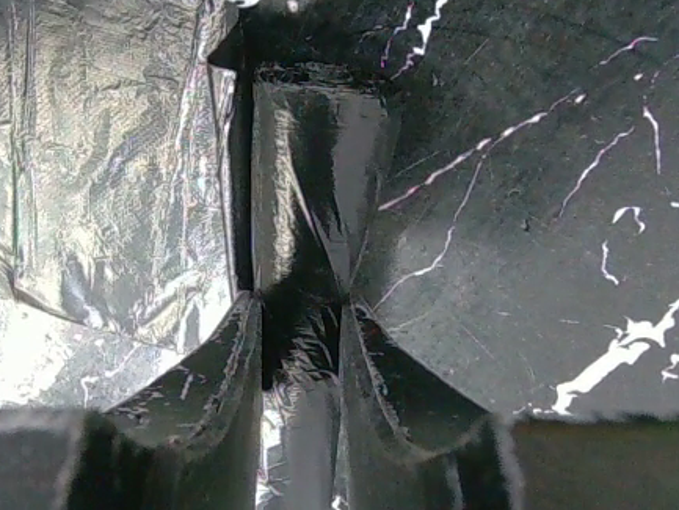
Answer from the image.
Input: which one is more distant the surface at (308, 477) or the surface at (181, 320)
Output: the surface at (181, 320)
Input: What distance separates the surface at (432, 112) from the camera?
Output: 15.3 centimetres
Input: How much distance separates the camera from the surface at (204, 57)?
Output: 15.5 centimetres
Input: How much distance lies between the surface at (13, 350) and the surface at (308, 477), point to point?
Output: 12.9 centimetres
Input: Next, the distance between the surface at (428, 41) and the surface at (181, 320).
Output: 11.9 centimetres
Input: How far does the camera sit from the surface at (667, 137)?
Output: 14.6 centimetres
